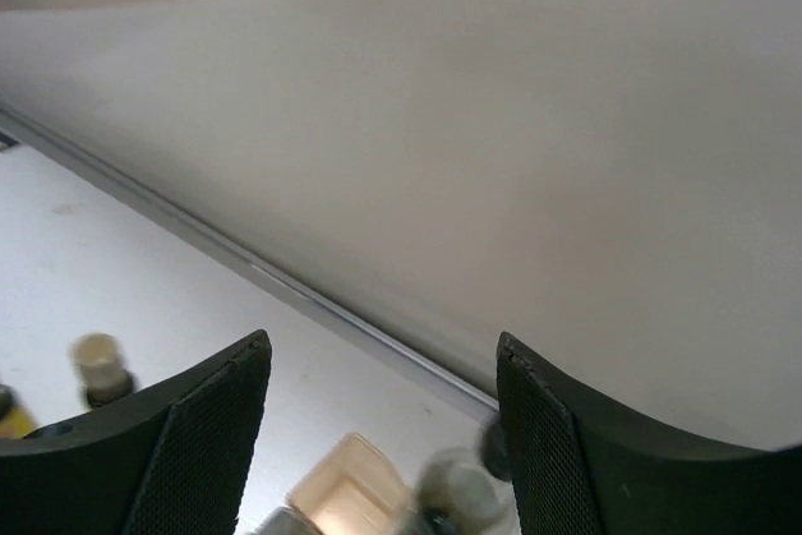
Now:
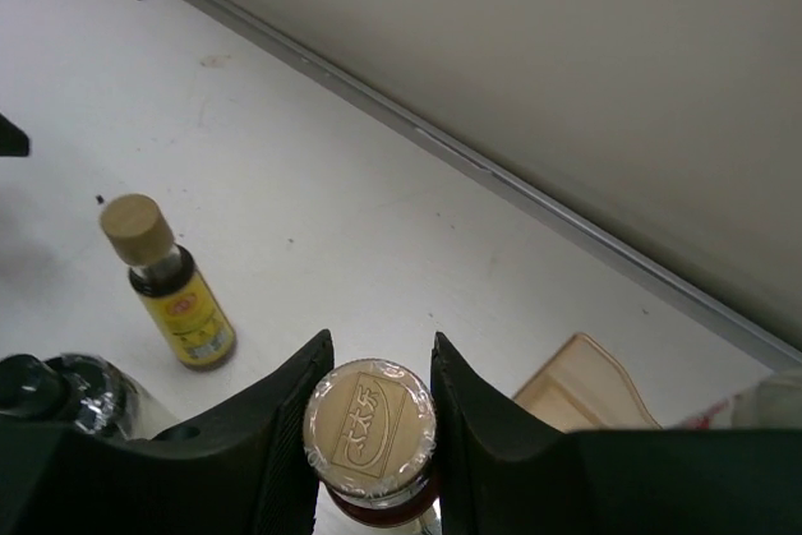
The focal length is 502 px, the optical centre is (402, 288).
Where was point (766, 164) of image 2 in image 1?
[491, 294]
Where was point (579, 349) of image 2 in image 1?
[356, 447]
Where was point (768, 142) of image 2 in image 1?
[487, 280]
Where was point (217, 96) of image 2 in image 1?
[67, 240]
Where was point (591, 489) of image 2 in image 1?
on the gripper
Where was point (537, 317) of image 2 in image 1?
[338, 421]
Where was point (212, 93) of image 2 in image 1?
[62, 238]
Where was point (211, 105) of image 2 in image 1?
[60, 248]
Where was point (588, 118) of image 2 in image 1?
[374, 259]
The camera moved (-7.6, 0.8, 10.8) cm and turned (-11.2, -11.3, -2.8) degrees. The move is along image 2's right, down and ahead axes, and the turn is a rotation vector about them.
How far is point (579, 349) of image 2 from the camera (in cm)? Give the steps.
Same point in image 1: (356, 447)
Lens distortion: small
Without the rotation = (356, 447) rotated by (11.2, 11.3, 2.8) degrees = (450, 344)
Shift in x = 450 - 579 = -129 px
Pixels from centre = 450 - 402 = 48 px
Depth = (focal length × move right - pixels from centre × move ahead) / shift = (502 × (-7.6) - 48 × 10.8) / (-129) = (-3815.2 - 518.4) / (-129) = -4333.6 / (-129) = 33.6 cm
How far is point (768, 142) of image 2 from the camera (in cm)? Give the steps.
Same point in image 1: (487, 280)
Lens distortion: small
Without the rotation = (487, 280) rotated by (11.2, 11.3, 2.8) degrees = (600, 184)
Shift in x = 600 - 768 = -168 px
Pixels from centre = 600 - 402 = 198 px
Depth = (focal length × move right - pixels from centre × move ahead) / shift = (502 × (-7.6) - 198 × 10.8) / (-168) = (-3815.2 - 2138.4) / (-168) = -5953.6 / (-168) = 35.4 cm
